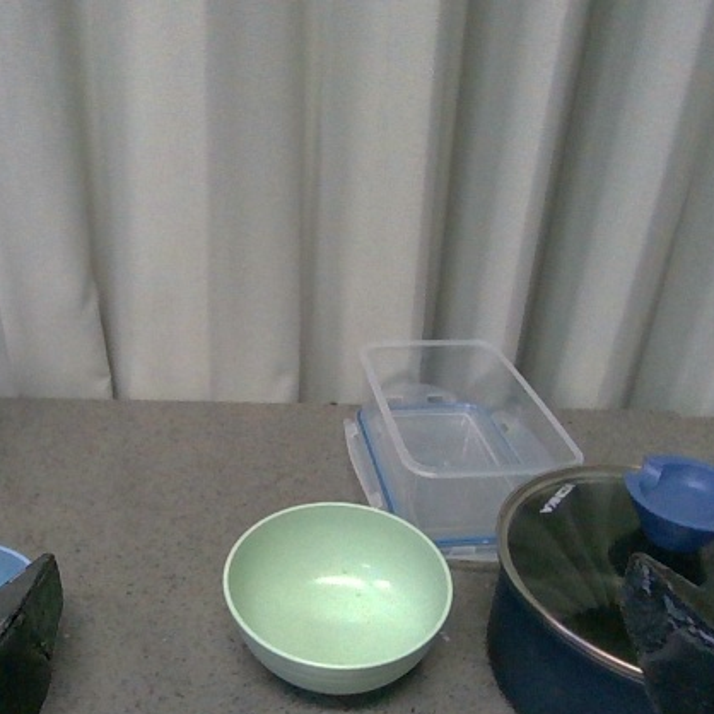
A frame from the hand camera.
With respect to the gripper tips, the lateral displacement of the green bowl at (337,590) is 3.4 cm to the right.
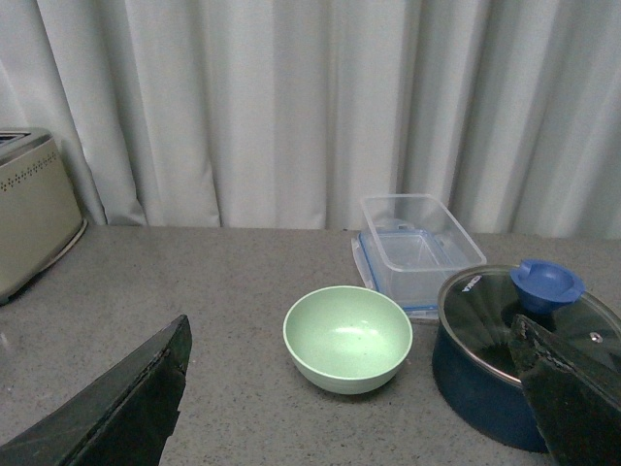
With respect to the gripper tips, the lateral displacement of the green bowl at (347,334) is 3.4 cm to the right.
